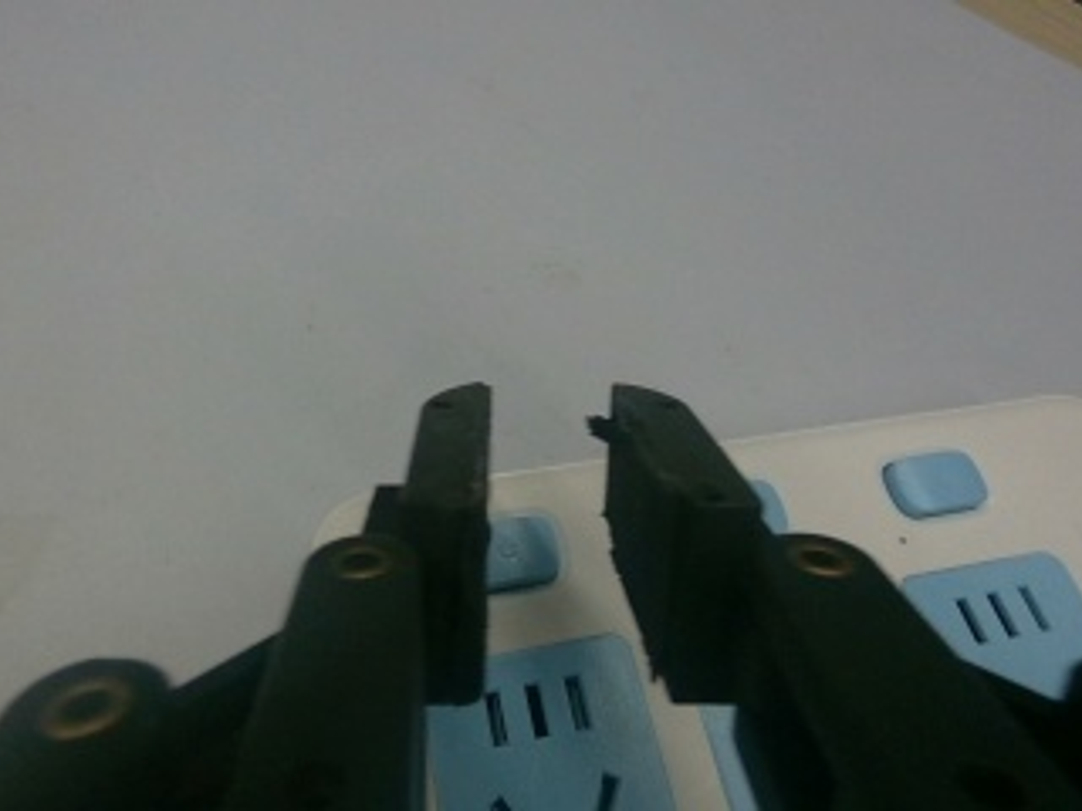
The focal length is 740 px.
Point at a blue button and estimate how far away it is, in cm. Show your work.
Pixel: (931, 481)
Opposite edges: (930, 453), (940, 516)
Apparent size = √((940 - 930)² + (516 - 453)²) = 64 px
True size ≈ 1.2 cm
Depth = focal length · true size / apparent size = 740 · 1.2 / 64 = 13.9 cm
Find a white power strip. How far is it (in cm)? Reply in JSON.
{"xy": [1080, 505], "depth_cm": 14.0}
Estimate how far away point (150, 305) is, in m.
0.178
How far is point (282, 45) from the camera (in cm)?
23.2
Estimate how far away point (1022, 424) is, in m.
0.148
